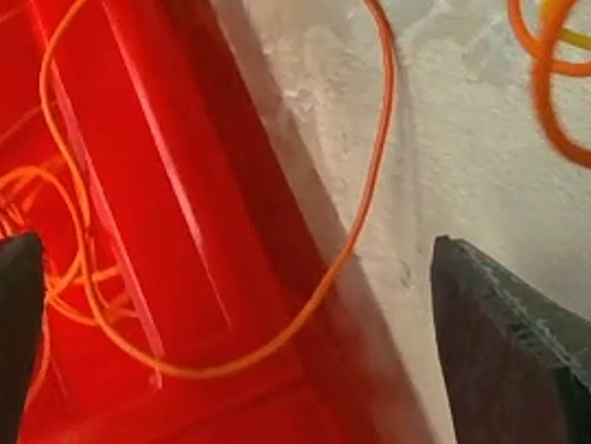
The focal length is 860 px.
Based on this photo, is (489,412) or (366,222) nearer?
(489,412)

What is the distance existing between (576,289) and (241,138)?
95mm

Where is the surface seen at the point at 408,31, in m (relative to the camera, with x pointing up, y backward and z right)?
(0.040, -0.175, 0.023)

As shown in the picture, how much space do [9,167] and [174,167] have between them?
14.7cm

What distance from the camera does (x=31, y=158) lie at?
300mm

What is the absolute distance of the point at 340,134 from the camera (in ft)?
0.643

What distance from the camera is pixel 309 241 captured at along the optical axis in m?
0.213

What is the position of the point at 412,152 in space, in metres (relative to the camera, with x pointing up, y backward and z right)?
(0.015, -0.182, 0.025)

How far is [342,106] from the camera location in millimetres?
194

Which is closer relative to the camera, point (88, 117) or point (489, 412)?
point (489, 412)

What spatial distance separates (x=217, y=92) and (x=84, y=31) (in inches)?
1.69

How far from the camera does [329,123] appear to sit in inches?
7.80

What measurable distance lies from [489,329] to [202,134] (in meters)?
0.098

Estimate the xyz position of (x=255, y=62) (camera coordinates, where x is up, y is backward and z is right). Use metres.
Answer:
(0.040, -0.211, -0.010)

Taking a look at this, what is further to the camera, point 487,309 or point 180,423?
point 180,423

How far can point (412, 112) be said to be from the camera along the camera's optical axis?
0.179 metres

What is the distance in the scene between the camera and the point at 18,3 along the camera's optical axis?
0.664ft

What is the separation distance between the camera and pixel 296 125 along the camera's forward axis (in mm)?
206

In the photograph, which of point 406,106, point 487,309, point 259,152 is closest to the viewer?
point 487,309

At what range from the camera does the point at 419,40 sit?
173 mm

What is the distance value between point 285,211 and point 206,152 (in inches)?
1.24

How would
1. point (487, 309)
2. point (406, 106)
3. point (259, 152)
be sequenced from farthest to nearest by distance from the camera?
1. point (259, 152)
2. point (406, 106)
3. point (487, 309)

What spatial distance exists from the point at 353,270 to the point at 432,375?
0.030 m
